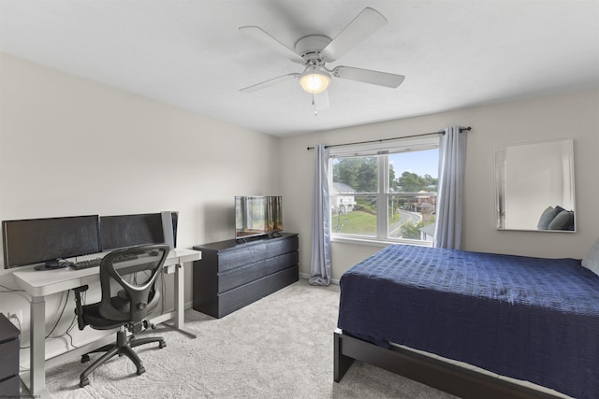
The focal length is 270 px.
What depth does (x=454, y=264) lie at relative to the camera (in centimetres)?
242

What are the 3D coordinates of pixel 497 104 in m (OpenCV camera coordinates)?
(2.28, -1.10, 3.10)

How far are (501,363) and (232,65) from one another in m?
2.75

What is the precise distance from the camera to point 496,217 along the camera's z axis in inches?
123

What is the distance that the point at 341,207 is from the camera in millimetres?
4426

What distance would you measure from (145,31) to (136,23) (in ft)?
0.25

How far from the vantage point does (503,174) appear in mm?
3088

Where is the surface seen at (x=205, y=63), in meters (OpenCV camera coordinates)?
(-0.77, -1.12, 2.19)

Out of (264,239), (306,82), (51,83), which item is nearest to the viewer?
(306,82)

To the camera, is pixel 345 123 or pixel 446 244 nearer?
pixel 446 244

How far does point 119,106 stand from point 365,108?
106 inches

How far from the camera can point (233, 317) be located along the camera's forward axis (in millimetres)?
3074

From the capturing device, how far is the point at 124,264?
2021mm

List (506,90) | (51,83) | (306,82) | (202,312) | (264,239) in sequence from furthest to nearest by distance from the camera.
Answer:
(264,239)
(202,312)
(506,90)
(51,83)
(306,82)

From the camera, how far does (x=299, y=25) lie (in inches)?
66.9

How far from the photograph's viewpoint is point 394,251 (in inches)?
115

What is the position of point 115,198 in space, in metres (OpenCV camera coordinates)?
(-1.84, -0.01, 2.68)

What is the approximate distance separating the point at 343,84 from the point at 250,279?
8.40 feet

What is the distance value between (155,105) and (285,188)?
94.5 inches

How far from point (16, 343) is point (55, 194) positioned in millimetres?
1193

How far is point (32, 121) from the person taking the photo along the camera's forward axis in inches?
86.1

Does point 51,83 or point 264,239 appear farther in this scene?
point 264,239

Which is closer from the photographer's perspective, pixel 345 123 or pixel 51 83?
pixel 51 83
